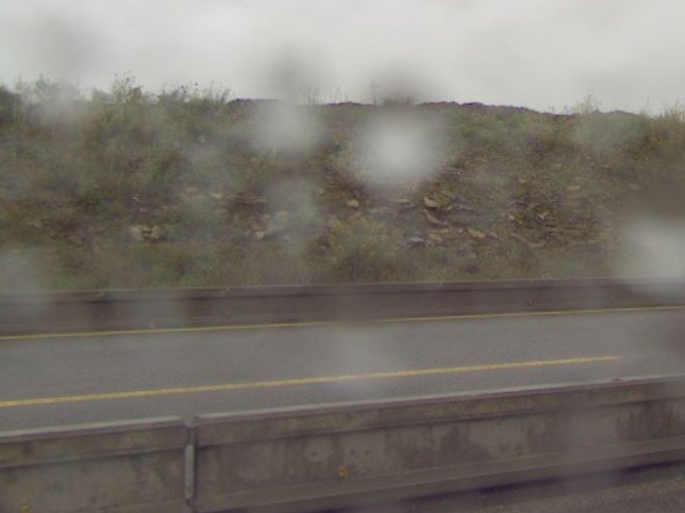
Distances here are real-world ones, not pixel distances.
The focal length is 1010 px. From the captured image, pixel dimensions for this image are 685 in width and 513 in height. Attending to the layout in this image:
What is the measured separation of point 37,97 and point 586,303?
1393 cm

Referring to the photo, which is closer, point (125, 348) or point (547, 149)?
point (125, 348)

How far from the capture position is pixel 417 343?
10.6 m

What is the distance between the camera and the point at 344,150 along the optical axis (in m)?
23.7

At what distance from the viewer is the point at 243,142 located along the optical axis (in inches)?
924

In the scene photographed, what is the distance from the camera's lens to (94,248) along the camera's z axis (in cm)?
1866

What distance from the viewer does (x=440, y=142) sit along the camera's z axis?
2614cm

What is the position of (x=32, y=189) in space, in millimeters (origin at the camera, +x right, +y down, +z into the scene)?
(-5892, -1253, 20031)

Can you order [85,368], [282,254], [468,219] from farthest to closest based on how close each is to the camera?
[468,219]
[282,254]
[85,368]

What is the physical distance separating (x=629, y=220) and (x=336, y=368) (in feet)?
57.4

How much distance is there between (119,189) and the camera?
2065 cm

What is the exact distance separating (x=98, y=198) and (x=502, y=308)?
945 centimetres

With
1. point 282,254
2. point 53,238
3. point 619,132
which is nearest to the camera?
point 282,254

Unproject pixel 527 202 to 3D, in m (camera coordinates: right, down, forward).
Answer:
(4.56, -1.26, 24.48)

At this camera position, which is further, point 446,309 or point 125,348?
point 446,309

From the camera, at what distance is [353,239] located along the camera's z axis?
62.7ft

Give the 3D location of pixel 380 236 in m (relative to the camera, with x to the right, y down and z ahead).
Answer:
(0.73, -0.36, 19.00)

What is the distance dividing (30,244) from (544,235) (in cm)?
1136

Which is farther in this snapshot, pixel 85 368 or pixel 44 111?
pixel 44 111

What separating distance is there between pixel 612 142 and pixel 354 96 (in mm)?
7827

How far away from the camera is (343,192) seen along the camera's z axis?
22.9 meters

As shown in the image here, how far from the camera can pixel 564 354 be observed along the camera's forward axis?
1000 centimetres

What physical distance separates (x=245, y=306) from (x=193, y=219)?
7954 millimetres
